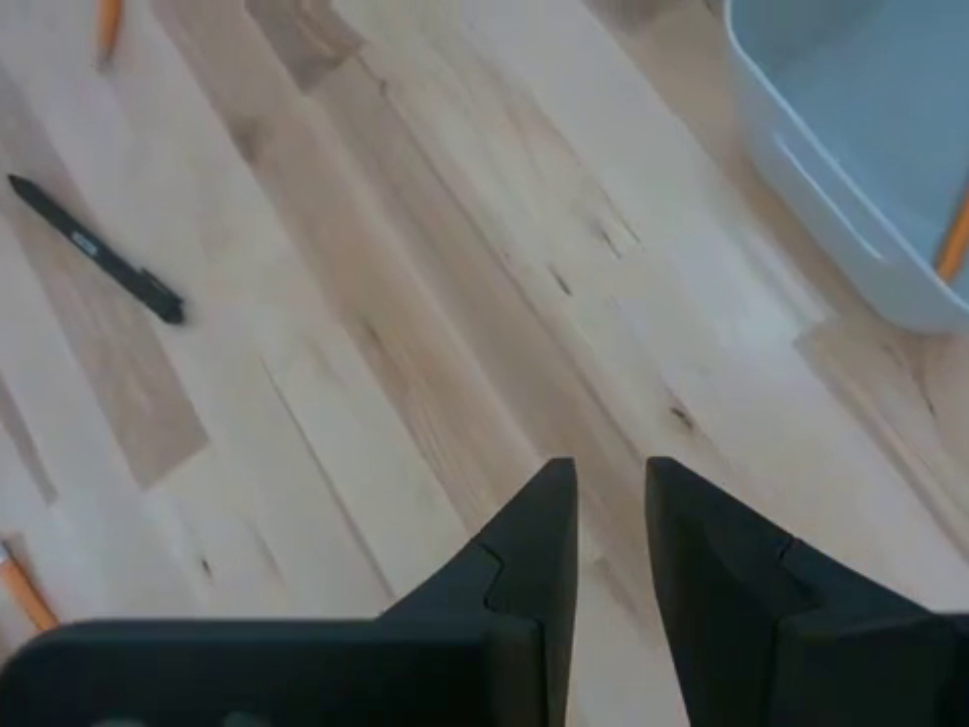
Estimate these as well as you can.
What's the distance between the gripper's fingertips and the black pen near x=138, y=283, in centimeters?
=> 31.2 centimeters
